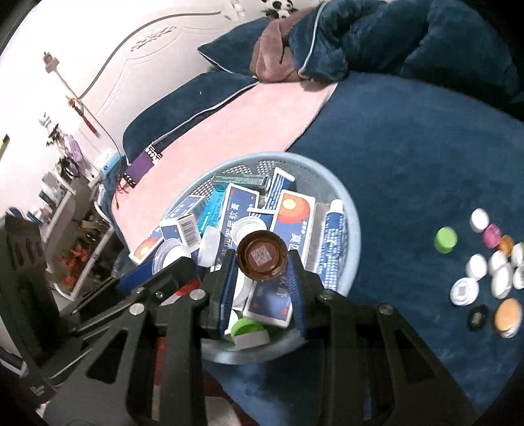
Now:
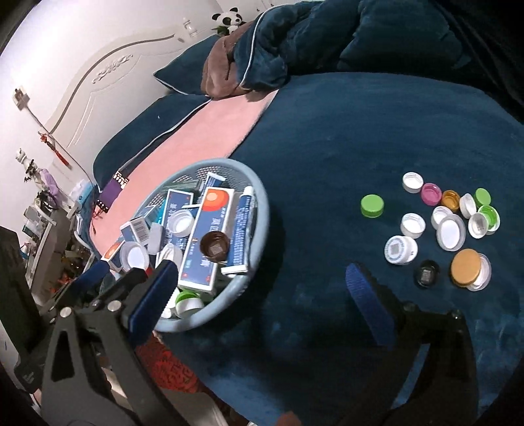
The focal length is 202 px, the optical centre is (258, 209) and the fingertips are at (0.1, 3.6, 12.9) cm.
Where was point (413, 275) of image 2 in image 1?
[468, 317]
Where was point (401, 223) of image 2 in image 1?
[468, 264]
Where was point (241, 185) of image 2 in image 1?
[322, 194]
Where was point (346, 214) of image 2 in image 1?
[418, 244]
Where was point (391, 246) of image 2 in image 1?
[459, 288]
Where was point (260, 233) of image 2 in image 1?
[352, 263]
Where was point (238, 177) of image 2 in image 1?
[319, 183]
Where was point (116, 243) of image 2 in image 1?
[151, 239]
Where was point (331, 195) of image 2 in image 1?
[403, 219]
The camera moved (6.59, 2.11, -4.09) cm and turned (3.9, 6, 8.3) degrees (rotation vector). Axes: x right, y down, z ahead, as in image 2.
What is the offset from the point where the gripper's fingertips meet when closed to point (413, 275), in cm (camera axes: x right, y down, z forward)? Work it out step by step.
In image 1: (468, 317)
Lens distortion: too large to triangulate
Depth by eye ≈ 15.6 cm
Right of the camera ≈ 16.2 cm
Down from the camera ≈ 6.9 cm
From the fingertips = (right, down, depth) - fingertips = (16.2, 6.9, 15.6) - (0.1, 3.6, 12.9) = (16.1, 3.3, 2.7) cm
Between the fingers? no
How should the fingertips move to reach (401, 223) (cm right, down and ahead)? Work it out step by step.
In image 1: (468, 264)
Lens distortion: too large to triangulate
Depth by eye ≈ 18.7 cm
Right of the camera ≈ 16.3 cm
Down from the camera ≈ 1.7 cm
From the fingertips = (right, down, depth) - fingertips = (16.3, 1.7, 18.7) - (0.1, 3.6, 12.9) = (16.2, -1.9, 5.8) cm
Between the fingers? no
